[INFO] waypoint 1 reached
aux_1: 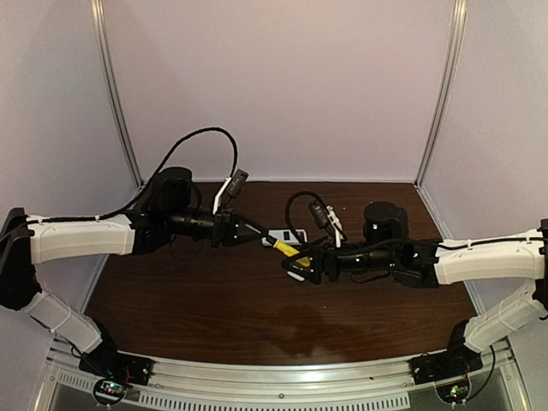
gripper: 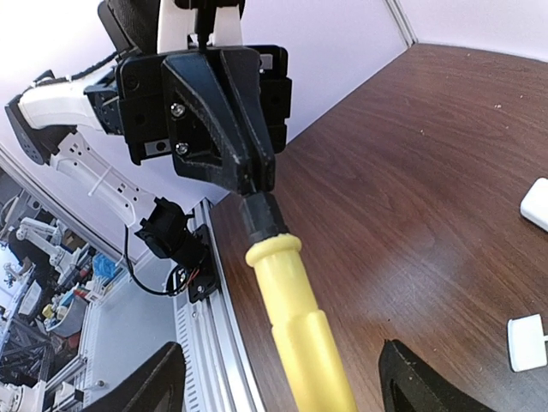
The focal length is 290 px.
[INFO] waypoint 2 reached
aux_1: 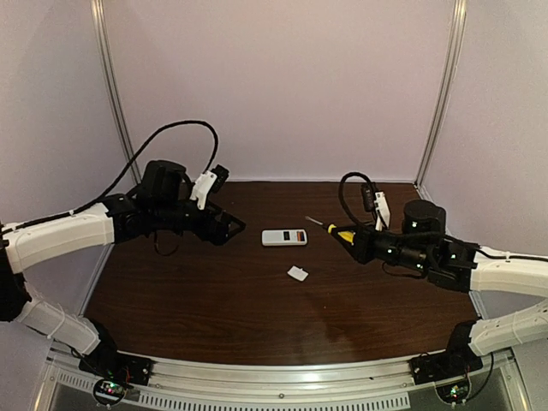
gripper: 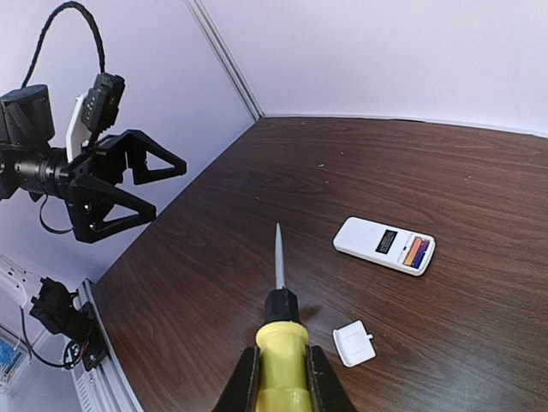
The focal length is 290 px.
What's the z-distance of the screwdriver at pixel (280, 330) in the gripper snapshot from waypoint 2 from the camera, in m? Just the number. 0.092
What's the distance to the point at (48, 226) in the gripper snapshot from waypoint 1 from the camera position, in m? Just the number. 1.022
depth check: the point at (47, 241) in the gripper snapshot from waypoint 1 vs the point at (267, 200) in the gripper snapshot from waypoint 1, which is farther point at (47, 241) in the gripper snapshot from waypoint 1
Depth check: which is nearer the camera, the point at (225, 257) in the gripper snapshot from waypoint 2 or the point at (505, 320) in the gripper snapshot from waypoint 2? point at (505, 320) in the gripper snapshot from waypoint 2
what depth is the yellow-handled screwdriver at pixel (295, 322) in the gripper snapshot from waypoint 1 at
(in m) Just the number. 0.076
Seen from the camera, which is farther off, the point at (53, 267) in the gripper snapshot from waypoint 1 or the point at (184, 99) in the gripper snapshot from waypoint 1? point at (53, 267) in the gripper snapshot from waypoint 1
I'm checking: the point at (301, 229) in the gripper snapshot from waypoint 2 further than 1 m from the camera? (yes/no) No.
